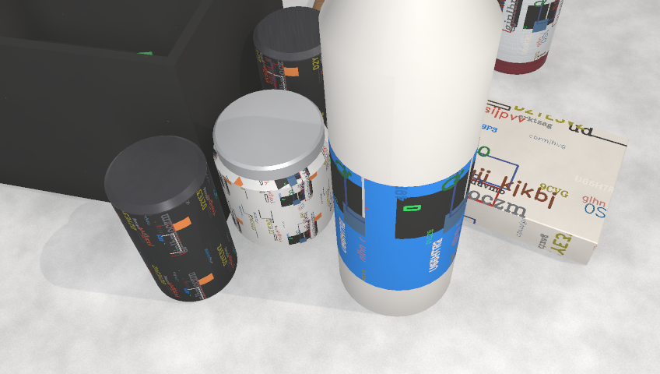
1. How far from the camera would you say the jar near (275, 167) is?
It's 41.1 cm away.
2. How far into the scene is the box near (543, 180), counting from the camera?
47.7 cm from the camera.
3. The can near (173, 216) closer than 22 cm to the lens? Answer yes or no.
No
